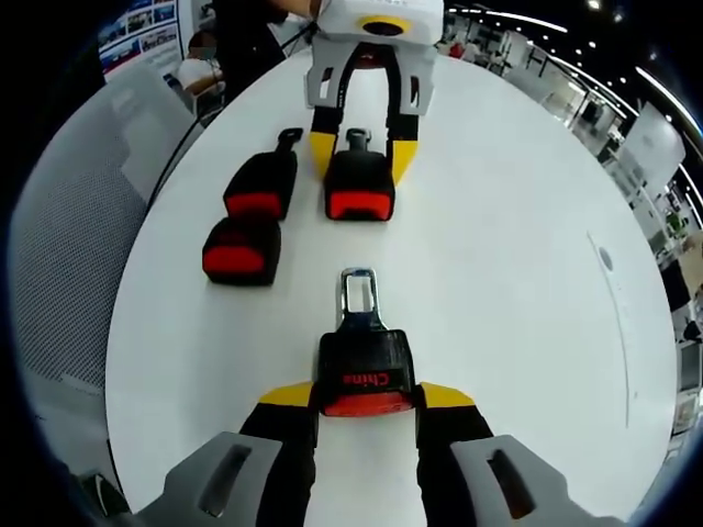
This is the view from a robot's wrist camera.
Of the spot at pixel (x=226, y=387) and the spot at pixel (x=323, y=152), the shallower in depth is the spot at pixel (x=226, y=387).
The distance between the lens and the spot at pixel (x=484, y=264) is 18 cm.
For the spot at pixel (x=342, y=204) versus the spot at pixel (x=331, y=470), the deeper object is the spot at pixel (x=342, y=204).
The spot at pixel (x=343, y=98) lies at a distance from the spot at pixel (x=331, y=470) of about 27 cm.
